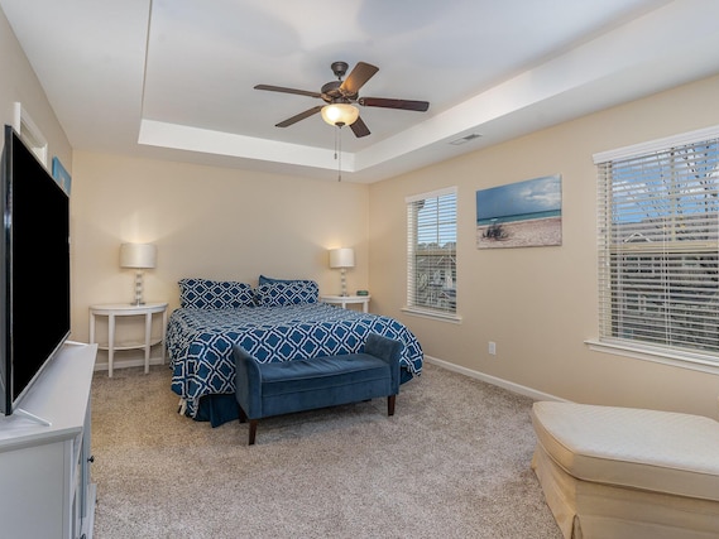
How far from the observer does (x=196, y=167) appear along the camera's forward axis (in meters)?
4.86

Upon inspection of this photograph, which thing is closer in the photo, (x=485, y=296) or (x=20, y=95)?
(x=20, y=95)

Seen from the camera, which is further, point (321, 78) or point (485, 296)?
point (485, 296)

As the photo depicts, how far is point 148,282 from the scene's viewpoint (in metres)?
4.59

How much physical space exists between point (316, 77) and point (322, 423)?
103 inches

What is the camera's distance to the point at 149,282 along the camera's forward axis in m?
4.60

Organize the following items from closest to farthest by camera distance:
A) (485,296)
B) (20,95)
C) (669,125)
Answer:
(20,95), (669,125), (485,296)

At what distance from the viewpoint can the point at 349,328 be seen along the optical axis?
3.42 m

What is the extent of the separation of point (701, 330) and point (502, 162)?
6.86ft

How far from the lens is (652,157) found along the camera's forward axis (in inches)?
113

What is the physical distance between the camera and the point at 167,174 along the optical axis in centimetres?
471

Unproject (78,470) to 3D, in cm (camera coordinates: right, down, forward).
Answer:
(-102, 73, 145)

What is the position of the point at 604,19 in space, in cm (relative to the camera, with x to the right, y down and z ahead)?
(144, -147, 242)

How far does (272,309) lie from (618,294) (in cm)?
312

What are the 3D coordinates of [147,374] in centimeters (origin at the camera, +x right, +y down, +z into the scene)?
(-223, 110, 421)

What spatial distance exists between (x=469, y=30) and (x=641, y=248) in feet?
6.31

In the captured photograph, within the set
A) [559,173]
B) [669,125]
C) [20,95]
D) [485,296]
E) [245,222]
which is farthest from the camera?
[245,222]

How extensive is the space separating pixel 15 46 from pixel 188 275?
2.95 m

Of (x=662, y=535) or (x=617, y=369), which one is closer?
(x=662, y=535)

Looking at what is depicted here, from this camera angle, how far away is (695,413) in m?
2.62

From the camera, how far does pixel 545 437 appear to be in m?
1.96

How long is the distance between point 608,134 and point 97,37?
3.42 metres

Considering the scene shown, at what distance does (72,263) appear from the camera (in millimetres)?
4176
